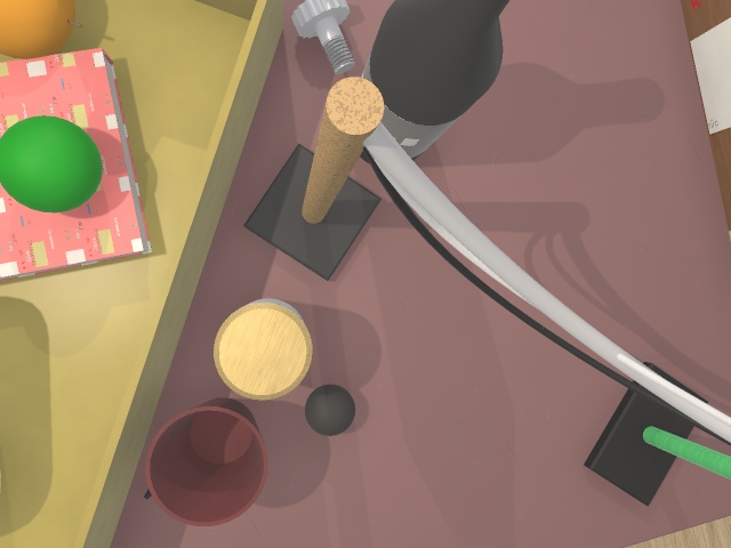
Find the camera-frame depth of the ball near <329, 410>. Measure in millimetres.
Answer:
489 mm
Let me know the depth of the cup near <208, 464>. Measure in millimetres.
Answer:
508 mm
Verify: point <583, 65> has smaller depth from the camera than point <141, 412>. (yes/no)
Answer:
no
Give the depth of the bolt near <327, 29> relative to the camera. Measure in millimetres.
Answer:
503 mm
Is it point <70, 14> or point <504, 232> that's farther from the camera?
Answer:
point <504, 232>
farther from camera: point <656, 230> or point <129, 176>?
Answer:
point <656, 230>
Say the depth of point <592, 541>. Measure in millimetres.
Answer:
561 mm
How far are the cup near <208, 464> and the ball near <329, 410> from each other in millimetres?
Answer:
116 mm
